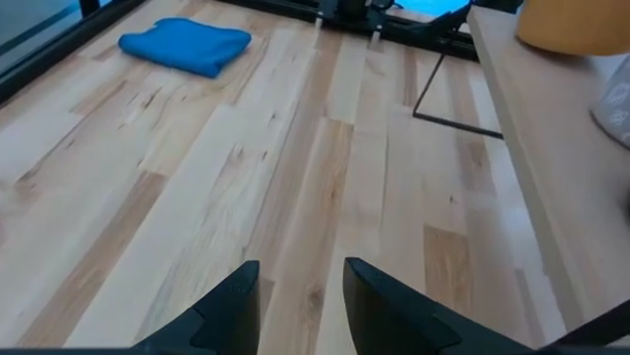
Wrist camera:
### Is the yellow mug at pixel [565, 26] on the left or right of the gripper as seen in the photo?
Confirmed: right.

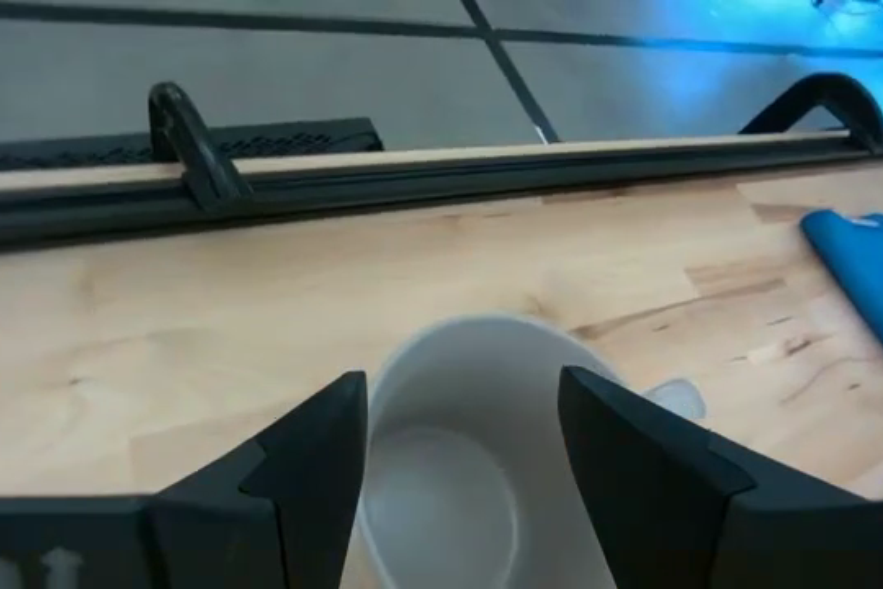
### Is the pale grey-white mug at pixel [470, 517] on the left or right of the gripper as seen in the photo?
Confirmed: right.

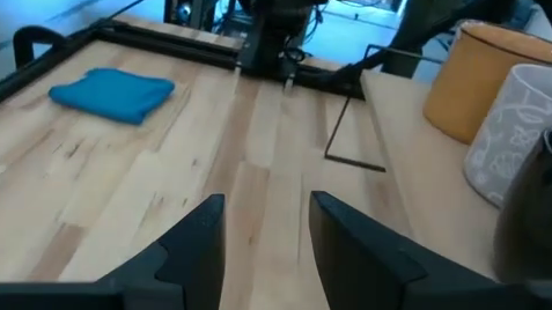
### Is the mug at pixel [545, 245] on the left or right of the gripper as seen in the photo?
Confirmed: right.

